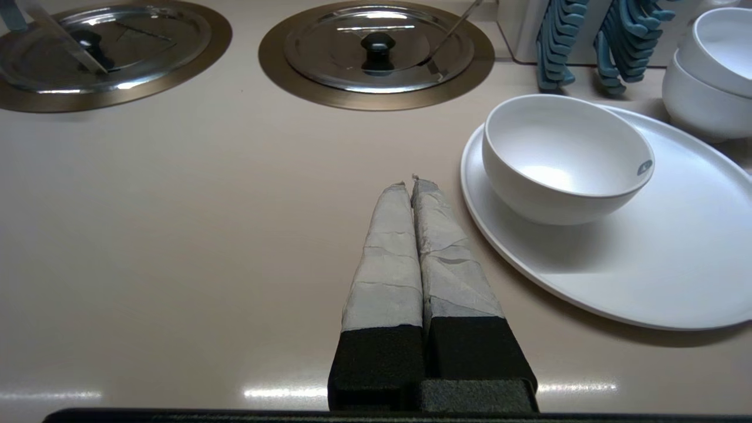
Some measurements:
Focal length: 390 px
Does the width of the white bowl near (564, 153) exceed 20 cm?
no
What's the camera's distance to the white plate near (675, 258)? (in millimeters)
288 mm, roughly.
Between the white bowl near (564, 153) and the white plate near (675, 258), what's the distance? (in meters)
About 0.115 m apart.
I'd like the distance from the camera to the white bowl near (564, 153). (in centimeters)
32.3 cm.
